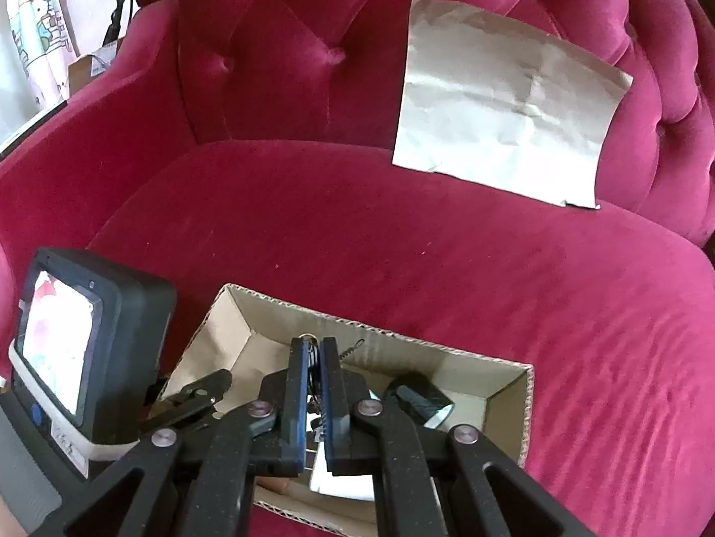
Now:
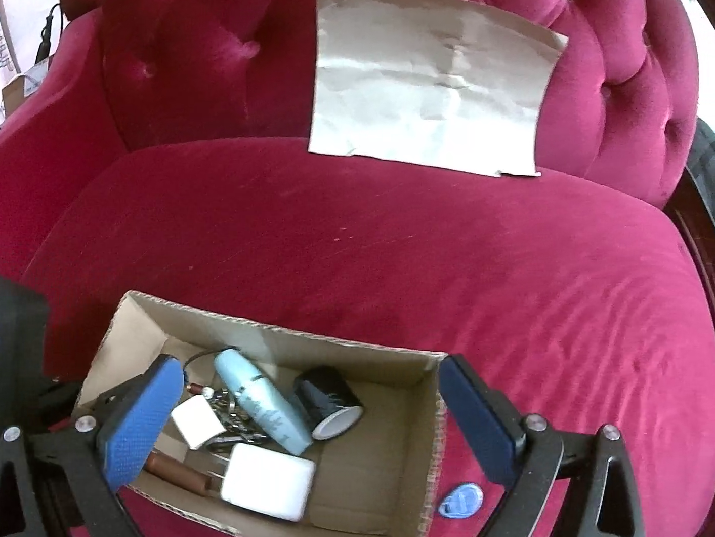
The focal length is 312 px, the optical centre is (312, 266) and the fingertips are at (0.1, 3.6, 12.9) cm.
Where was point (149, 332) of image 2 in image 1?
[237, 327]
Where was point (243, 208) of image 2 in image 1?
[329, 213]
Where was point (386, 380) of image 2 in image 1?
[468, 390]
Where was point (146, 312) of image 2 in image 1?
[238, 307]
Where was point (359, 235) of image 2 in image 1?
[440, 251]
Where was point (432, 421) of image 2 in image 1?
[520, 425]
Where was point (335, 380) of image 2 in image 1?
[426, 386]
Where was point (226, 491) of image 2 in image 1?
[314, 483]
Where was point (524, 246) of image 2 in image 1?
[583, 275]
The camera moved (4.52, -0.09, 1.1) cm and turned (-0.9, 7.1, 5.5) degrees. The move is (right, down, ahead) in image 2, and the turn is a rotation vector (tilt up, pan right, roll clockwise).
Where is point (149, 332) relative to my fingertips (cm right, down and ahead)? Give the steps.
Same point in image 1: (237, 327)
Lens distortion: too large to triangulate
Depth by eye ~ 21.9 cm
Right of the camera ~ -13.0 cm
Down from the camera ~ 5.2 cm
Offset = (right, down, depth) - fingertips = (-13.0, 5.2, 21.9) - (0.1, 3.6, 12.9) = (-13.1, 1.6, 9.0) cm
If I closed now, would that point be between the fingertips? no
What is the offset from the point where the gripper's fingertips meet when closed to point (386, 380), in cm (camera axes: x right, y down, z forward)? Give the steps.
Same point in image 1: (468, 390)
Lens distortion: too large to triangulate
Depth by eye ~ 19.7 cm
Right of the camera ~ 5.0 cm
Down from the camera ~ 7.7 cm
Offset = (right, down, depth) - fingertips = (5.0, 7.7, 19.7) - (0.1, 3.6, 12.9) = (4.9, 4.1, 6.8) cm
If I closed now, would that point be between the fingertips? no
